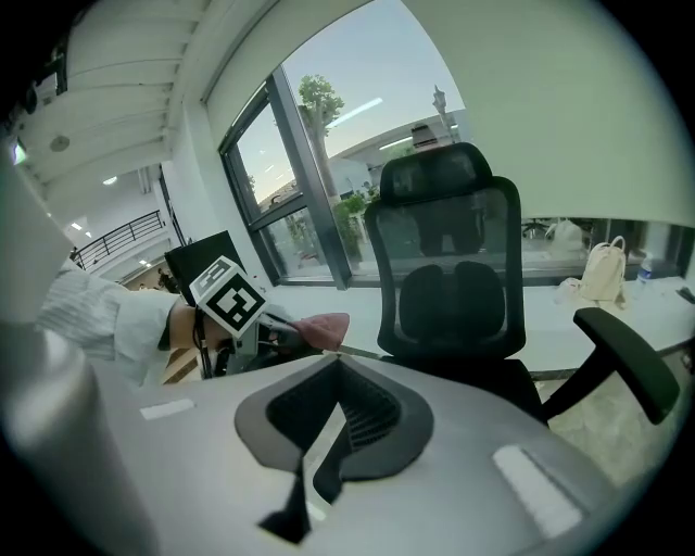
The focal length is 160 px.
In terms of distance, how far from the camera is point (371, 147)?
724 mm

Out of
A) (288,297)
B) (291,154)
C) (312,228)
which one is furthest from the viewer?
(288,297)

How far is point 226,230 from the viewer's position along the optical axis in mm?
883

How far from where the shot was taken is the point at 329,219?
40.94 inches

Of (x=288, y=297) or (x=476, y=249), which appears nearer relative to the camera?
(x=476, y=249)

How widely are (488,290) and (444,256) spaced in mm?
165

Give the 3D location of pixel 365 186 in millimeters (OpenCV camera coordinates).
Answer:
(126, -502, 870)

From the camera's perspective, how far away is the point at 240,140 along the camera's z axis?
3.500ft

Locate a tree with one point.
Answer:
(316, 96)

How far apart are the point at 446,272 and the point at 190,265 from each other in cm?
118.0

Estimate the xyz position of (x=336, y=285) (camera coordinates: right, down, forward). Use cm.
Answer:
(-5.4, 8.2, 119.9)

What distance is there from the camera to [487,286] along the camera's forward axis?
387mm

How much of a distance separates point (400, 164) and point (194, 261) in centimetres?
108.6

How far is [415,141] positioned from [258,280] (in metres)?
1.707

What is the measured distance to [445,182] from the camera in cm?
42.9

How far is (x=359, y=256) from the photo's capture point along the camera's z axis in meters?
1.149

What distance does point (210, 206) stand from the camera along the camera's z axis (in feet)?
3.969

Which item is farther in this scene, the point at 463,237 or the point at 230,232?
the point at 230,232
